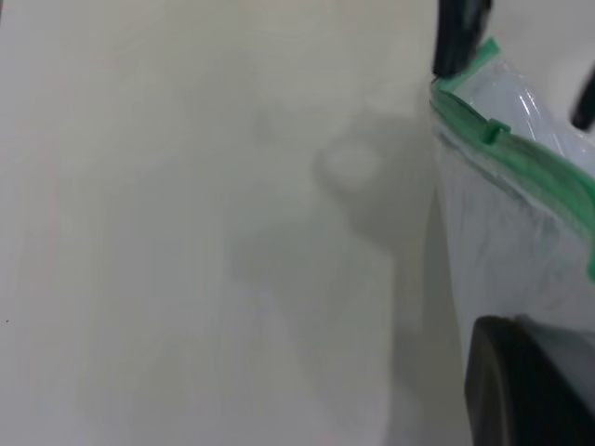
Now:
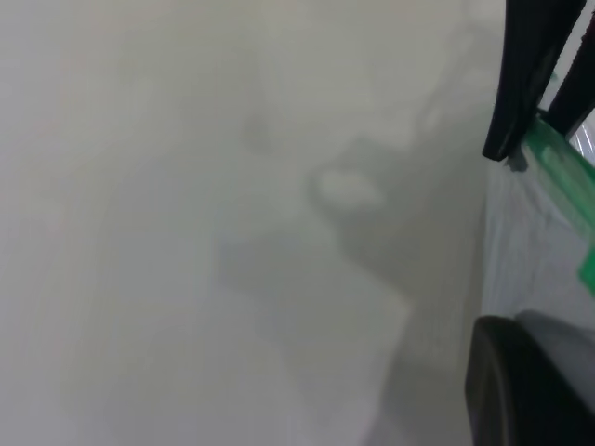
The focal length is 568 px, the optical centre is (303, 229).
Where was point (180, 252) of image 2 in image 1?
[178, 274]
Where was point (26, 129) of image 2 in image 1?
[18, 159]
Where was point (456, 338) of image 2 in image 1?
[459, 346]
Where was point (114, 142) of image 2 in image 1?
[106, 167]
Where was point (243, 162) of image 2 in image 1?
[235, 178]
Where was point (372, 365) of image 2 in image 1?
[376, 378]
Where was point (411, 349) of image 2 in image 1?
[414, 359]
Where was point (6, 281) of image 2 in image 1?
[8, 313]
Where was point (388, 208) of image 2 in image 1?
[383, 217]
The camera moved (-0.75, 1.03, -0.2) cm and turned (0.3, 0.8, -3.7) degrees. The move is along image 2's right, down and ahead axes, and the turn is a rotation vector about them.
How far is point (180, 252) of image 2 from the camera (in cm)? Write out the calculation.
Match in image 1: (178, 274)
Lens distortion: small
Corrected for the turn = (178, 274) rotated by (-0.3, -0.8, 3.7) degrees = (167, 269)
Disparity in y = 269 - 252 = 17 px
Pixels from centre = 269 - 229 = 40 px
Depth = (focal length × move down - pixels from centre × move ahead) / disparity = (568 × 1.03 - 40 × (-0.2)) / 17 = (585.04 - (-8)) / 17 = 593.04 / 17 = 34.9 cm
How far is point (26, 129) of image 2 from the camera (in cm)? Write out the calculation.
Match in image 1: (18, 159)
Lens distortion: small
Corrected for the turn = (18, 159) rotated by (-0.3, -0.8, 3.7) degrees = (13, 143)
Disparity in y = 143 - 129 = 14 px
Pixels from centre = 143 - 229 = -86 px
Depth = (focal length × move down - pixels from centre × move ahead) / disparity = (568 × 1.03 - (-86) × (-0.2)) / 14 = (585.04 - 17.2) / 14 = 567.84 / 14 = 40.6 cm
